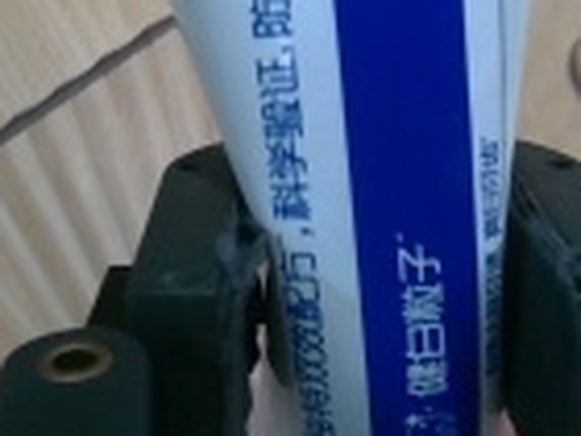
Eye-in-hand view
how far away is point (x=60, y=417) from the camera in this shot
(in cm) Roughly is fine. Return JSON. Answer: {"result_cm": 6}
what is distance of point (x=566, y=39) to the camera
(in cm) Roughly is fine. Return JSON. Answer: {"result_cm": 24}
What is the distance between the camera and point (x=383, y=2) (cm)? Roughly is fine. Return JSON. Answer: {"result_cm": 8}
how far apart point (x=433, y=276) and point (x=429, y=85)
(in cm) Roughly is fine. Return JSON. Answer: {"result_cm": 2}
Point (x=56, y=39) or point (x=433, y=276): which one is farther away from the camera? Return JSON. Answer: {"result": "point (x=56, y=39)"}
